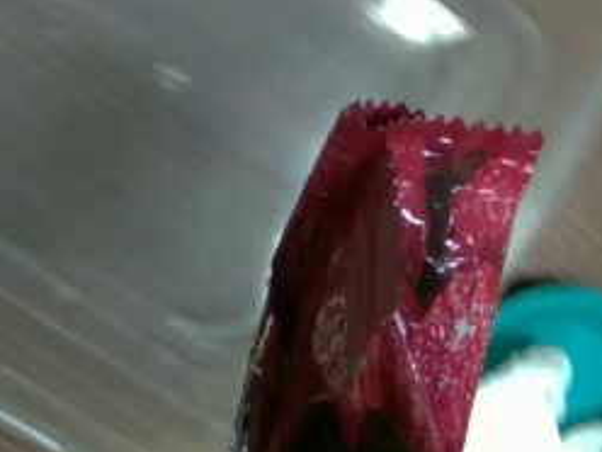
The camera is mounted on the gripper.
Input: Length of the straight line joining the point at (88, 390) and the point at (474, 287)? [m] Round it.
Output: 0.22
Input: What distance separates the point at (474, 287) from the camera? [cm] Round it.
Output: 10
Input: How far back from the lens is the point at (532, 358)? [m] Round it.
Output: 0.29
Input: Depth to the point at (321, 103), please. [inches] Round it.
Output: 11
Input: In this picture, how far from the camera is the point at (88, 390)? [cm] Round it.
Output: 29
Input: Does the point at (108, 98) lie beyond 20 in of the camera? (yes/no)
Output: no
